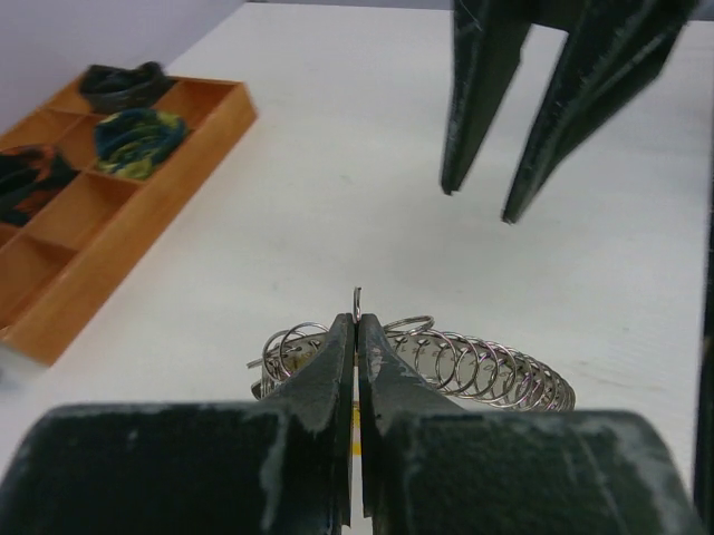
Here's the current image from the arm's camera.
Can you tell how far pixel [408, 318] is from the camera, in meters?
Measured from the camera, pixel [408, 318] is 0.298m away.
Given pixel [398, 294] and pixel [466, 125], return the one closer to the camera.
Between pixel [398, 294] and pixel [466, 125], the one more in the foreground is pixel [466, 125].
pixel [600, 173] further than 0.21m from cam
Answer yes or no.
Yes
So how far is pixel [591, 230] from pixel [398, 294], in meters?
The real-world distance between pixel [591, 230] and pixel [398, 294] is approximately 0.166m.
Compute the depth of pixel [586, 232] in camera coordinates. Give it in meters.
Pixel [586, 232] has a depth from the camera of 0.351m.
